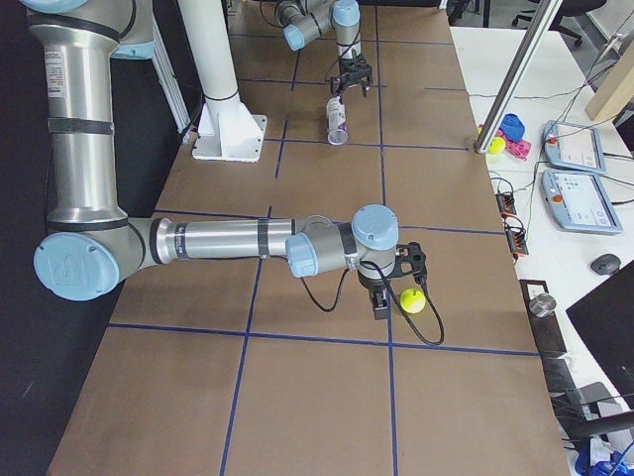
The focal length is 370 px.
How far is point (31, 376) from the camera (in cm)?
88.8
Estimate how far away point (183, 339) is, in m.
1.010
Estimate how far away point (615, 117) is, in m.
1.720
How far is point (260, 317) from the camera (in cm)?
104.9
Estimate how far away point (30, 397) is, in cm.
89.4
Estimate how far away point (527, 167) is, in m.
1.536
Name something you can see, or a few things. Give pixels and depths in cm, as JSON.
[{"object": "aluminium frame post", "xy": [541, 21], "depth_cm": 102.9}, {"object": "yellow tennis ball by post", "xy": [497, 144], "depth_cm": 155.2}, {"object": "blue cloth", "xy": [512, 127], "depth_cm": 165.8}, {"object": "pink cloth", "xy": [521, 149], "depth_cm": 157.1}, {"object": "silver metal cup", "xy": [541, 304], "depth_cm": 108.0}, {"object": "black computer mouse", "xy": [607, 263], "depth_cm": 124.3}]
